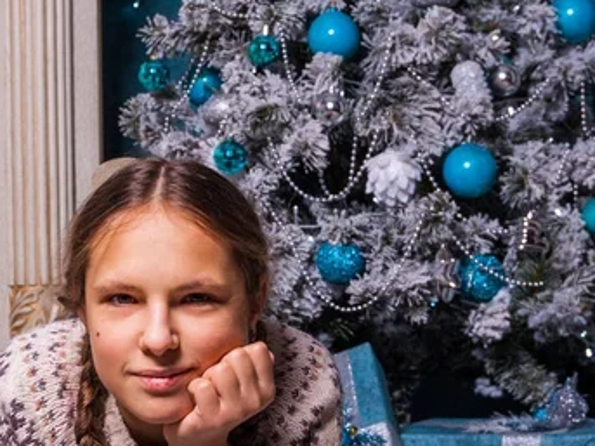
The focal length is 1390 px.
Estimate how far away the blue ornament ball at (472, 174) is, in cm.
219.7
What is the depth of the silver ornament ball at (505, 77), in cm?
224.4
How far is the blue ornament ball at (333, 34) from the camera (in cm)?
224.2
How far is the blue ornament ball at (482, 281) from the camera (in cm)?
222.5
